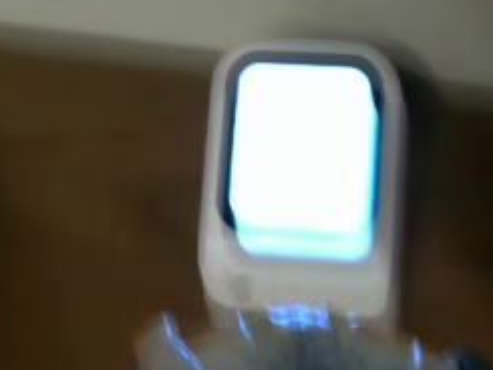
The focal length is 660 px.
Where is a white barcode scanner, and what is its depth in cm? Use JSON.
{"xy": [300, 188], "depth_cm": 29.2}
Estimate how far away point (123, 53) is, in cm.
41.9
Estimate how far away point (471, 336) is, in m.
0.330
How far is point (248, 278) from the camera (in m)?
0.295
